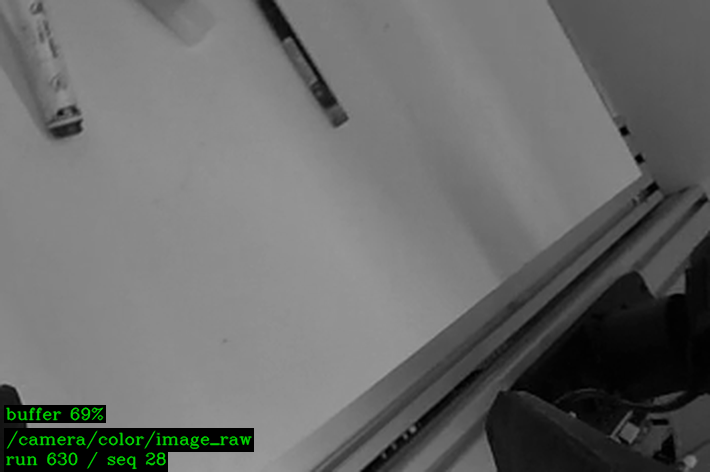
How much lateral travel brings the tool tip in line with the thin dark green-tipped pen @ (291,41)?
right 9 mm
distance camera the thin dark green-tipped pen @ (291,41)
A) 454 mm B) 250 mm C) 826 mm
A) 454 mm
